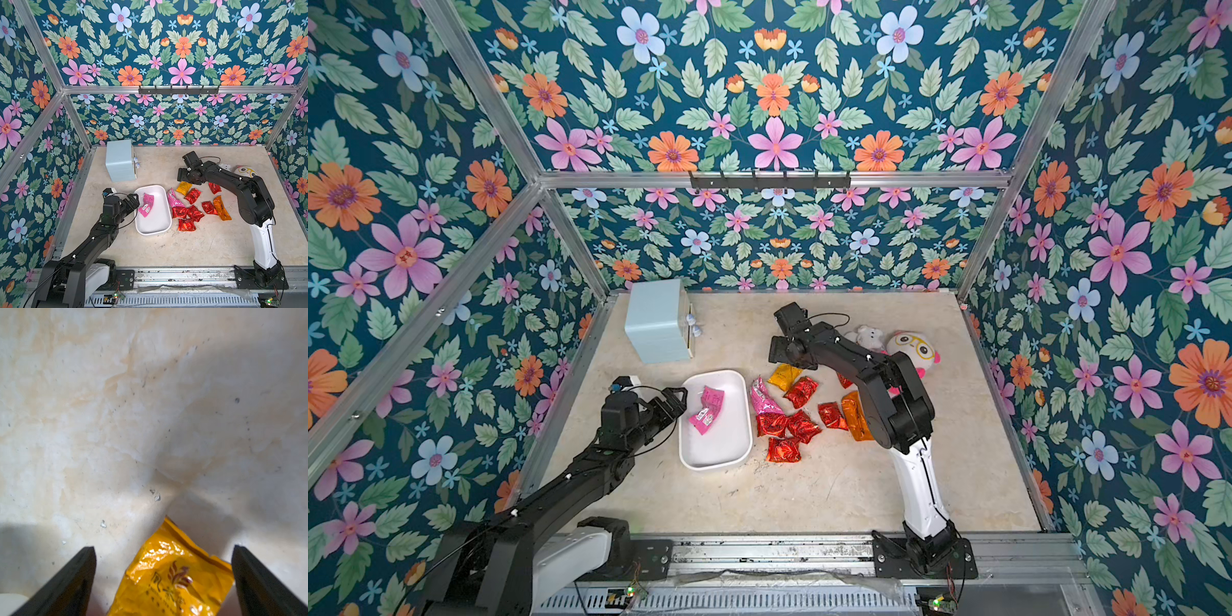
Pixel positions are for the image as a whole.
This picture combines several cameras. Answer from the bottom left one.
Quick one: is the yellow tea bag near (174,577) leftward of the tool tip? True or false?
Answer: false
